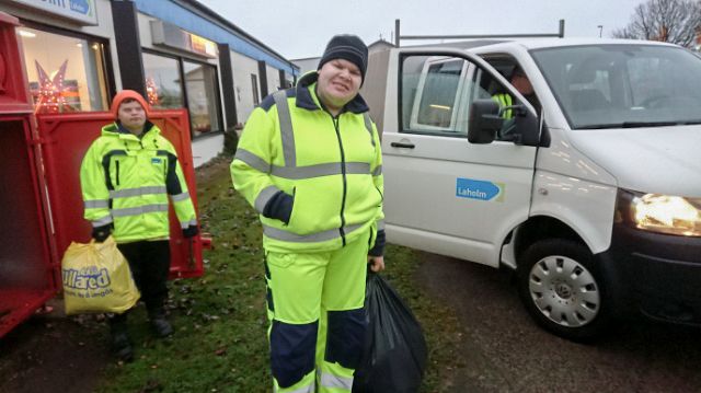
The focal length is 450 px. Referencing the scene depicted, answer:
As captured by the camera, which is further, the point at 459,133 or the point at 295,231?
the point at 459,133

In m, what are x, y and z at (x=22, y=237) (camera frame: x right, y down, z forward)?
(-2.61, 0.32, 3.59)

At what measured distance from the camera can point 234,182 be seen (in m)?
2.14

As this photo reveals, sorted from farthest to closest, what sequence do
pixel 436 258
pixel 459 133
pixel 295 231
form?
pixel 436 258
pixel 459 133
pixel 295 231

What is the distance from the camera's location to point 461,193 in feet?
11.8

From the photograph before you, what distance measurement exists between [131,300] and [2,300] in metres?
1.30

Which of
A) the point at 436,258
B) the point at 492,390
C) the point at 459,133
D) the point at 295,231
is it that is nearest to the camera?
the point at 295,231

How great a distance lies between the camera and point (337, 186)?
2.10 m

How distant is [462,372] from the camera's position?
291cm

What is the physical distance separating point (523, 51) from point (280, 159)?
2.36 meters

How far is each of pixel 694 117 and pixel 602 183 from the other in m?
1.02

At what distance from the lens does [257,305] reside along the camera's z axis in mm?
3904

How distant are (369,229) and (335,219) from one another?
1.16ft

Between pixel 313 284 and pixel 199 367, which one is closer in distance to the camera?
pixel 313 284

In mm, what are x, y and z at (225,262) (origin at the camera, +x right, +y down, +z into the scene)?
(-1369, 717, 4934)

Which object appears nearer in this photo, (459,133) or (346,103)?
(346,103)

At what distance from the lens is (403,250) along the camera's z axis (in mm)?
5152

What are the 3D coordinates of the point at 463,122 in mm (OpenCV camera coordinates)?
(923, -607, 3682)

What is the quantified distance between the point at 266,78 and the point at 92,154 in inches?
701

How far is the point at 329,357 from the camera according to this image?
235 centimetres

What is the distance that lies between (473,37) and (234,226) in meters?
3.97

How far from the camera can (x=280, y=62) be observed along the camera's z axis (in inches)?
1032

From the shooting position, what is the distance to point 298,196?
2039 millimetres
